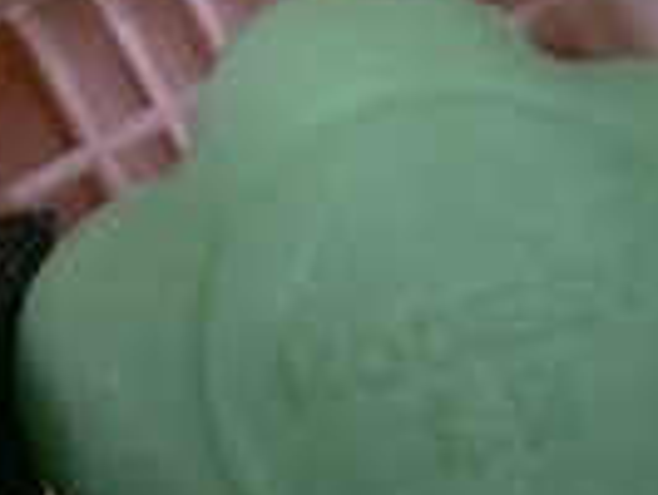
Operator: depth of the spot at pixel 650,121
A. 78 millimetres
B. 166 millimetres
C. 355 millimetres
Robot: A
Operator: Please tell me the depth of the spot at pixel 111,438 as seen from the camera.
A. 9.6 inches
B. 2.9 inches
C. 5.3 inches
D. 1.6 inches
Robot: B
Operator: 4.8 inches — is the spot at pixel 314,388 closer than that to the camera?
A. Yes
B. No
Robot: A
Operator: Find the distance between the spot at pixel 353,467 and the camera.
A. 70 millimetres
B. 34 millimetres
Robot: A
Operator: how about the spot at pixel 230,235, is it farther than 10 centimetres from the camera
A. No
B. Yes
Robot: A
